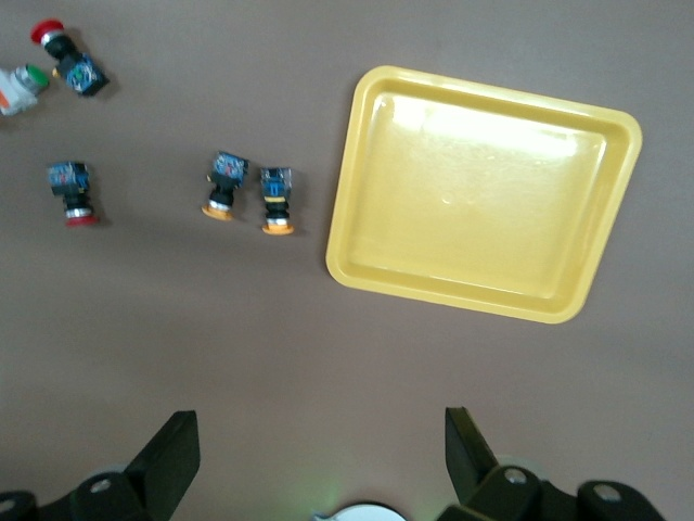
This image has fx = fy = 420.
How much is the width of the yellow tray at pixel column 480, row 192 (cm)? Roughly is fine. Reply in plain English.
The span of the yellow tray at pixel column 480, row 192 from edge to edge is 33 cm.

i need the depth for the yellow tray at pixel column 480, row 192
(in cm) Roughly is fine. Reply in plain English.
The range from the camera to the yellow tray at pixel column 480, row 192 is 52 cm.

